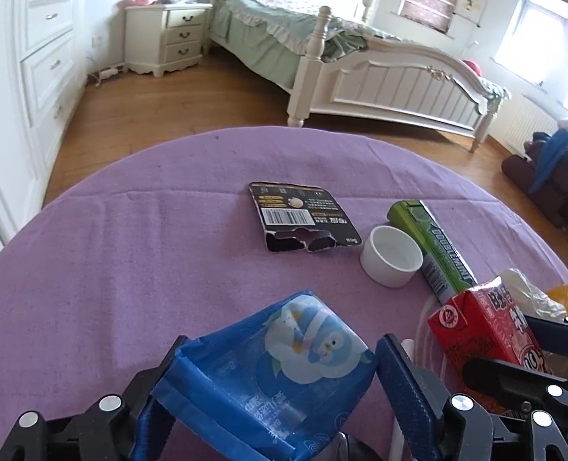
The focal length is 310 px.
the wooden plank floor seen at column 201, row 90 z-depth ... 188 cm.
distance from camera to the cream nightstand seen at column 165, row 37 ... 190 cm.
direct distance the white carved bed seen at column 379, row 69–the wooden plank floor seen at column 201, row 90 ... 115 cm.
distance from camera to the white carved bed seen at column 379, row 69 ... 145 cm.
the spot at column 315, row 391-to-spot at column 179, row 181 depth gap ... 10 cm.
estimated depth of the spot at column 258, row 417 ... 8 cm.
the spot at column 361, row 24 distance from lens ... 132 cm.
estimated depth of the spot at column 296, row 289 ... 16 cm.
